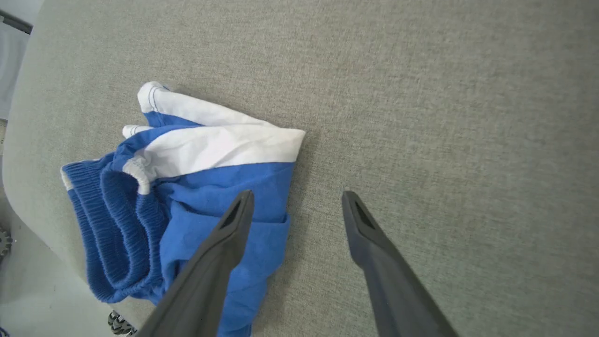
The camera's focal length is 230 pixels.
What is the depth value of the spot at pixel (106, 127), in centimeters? 24.7 centimeters
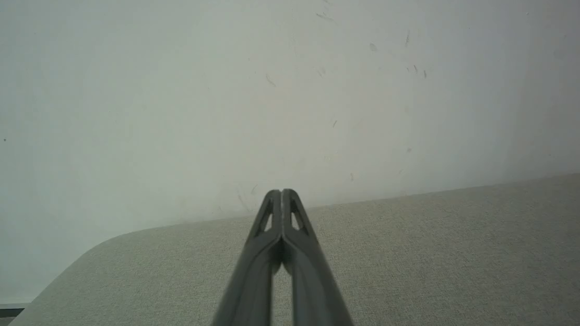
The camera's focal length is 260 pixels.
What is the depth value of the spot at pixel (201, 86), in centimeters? 50.5 centimeters
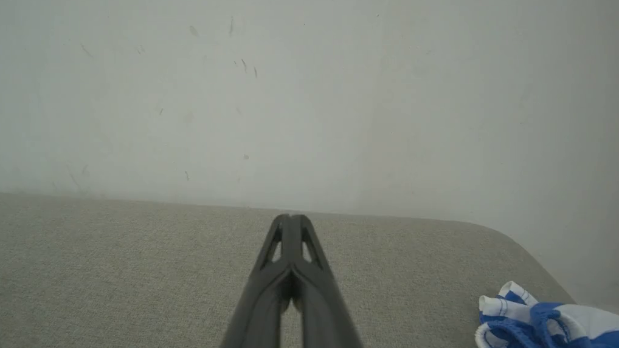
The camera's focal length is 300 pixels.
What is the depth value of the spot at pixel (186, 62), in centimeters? 48.6 centimeters
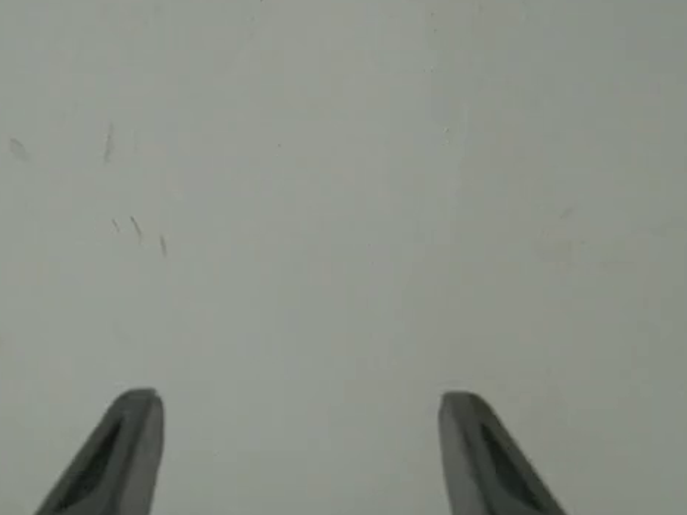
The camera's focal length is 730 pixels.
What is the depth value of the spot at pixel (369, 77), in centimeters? 45.7 centimeters
